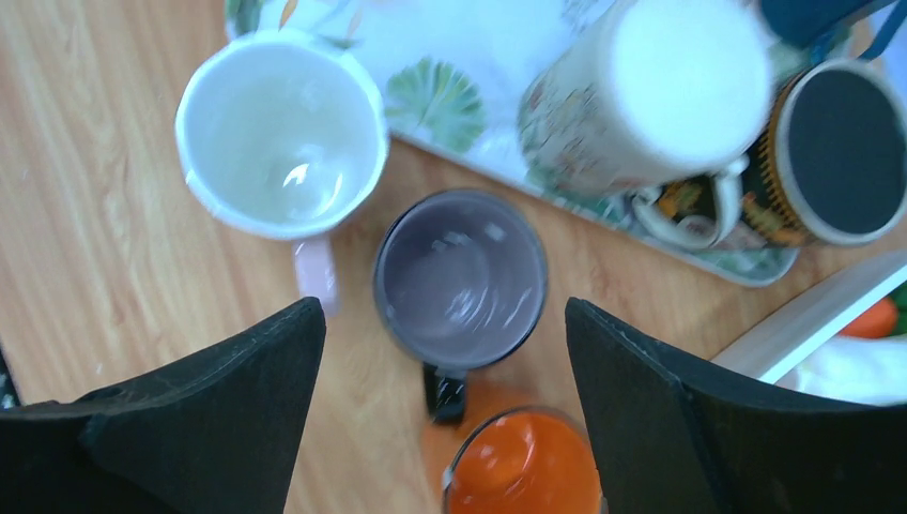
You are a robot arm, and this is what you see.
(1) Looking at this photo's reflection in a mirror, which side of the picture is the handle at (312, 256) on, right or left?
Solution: right
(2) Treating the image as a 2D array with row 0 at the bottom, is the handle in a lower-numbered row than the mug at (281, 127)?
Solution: yes
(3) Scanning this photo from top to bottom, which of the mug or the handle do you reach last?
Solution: the handle
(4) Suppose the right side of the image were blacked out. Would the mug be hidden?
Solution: no
